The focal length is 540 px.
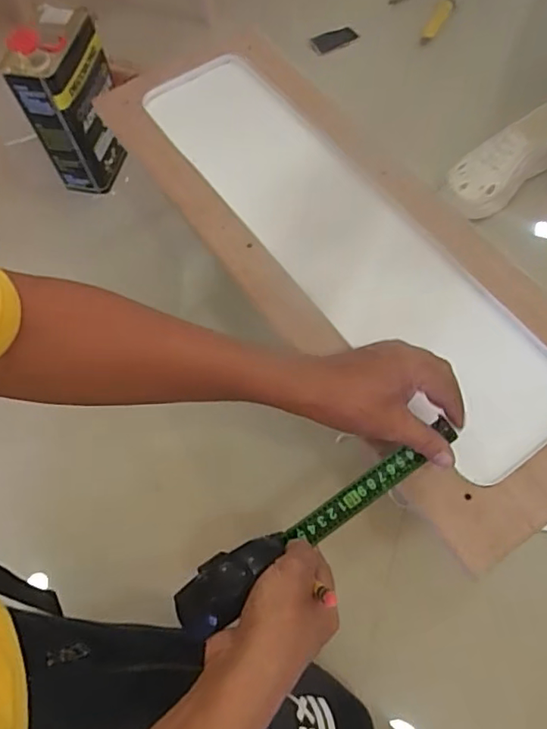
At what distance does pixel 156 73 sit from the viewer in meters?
0.67

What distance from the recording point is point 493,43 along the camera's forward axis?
120.4cm

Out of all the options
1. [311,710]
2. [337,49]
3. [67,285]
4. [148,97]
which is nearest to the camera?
[67,285]

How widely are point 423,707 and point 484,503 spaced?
0.35 metres

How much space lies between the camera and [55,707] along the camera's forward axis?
17.06 inches

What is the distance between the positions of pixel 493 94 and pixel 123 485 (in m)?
1.15

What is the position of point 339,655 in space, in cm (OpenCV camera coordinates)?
(8.3, 36.0, 67.9)

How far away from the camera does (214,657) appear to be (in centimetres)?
32.5

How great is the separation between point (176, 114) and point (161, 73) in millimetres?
54

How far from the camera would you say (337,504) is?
43.4 centimetres

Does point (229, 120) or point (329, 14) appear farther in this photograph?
point (329, 14)

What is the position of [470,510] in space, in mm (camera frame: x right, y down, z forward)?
(162, 120, 443)

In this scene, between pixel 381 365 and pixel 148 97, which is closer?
pixel 381 365

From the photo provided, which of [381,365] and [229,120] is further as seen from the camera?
[229,120]

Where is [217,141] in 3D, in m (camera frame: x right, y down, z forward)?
(-0.074, -0.293, 0.713)

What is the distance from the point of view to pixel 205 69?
2.275ft

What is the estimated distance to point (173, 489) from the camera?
2.655ft

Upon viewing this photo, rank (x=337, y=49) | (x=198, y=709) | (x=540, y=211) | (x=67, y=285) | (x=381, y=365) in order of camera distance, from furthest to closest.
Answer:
(x=337, y=49), (x=540, y=211), (x=381, y=365), (x=67, y=285), (x=198, y=709)

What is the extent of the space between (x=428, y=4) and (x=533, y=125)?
0.45 meters

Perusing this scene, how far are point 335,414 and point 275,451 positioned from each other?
15.91 inches

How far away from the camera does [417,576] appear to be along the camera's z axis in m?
0.70

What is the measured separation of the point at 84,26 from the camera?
80.5 cm

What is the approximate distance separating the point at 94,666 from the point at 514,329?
0.47 meters
